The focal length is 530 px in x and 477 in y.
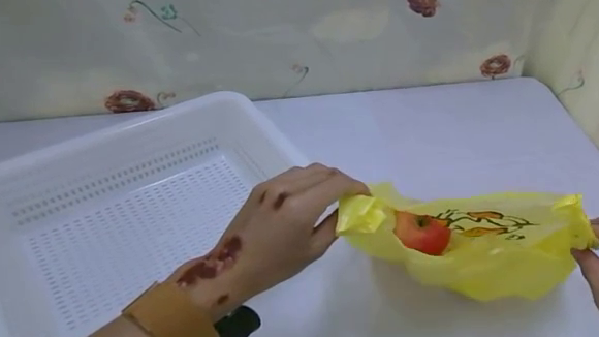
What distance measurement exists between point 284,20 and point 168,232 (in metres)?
0.354

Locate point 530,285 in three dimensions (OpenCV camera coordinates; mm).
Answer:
(236, 135, 533)

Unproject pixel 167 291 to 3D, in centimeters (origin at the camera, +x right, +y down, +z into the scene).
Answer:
(-8.6, 8.9, 40.3)

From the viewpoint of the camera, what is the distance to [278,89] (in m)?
0.891

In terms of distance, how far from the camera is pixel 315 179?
1.374 feet

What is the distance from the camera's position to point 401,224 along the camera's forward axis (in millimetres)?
658

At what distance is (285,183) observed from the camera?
0.421 metres

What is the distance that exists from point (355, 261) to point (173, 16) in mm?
433

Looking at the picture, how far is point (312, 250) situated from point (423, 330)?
287 mm

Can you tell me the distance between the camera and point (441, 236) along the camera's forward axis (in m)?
0.663

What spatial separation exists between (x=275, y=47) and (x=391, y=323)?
46.3cm

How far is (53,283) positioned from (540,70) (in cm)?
84.4

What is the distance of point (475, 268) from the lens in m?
0.525

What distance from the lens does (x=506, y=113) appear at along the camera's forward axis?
901 millimetres

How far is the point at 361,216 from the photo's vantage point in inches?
16.12

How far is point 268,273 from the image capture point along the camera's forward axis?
16.26 inches

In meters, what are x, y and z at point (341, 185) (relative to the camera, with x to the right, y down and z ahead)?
(0.033, 0.014, 0.421)

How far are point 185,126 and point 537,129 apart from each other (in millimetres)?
579
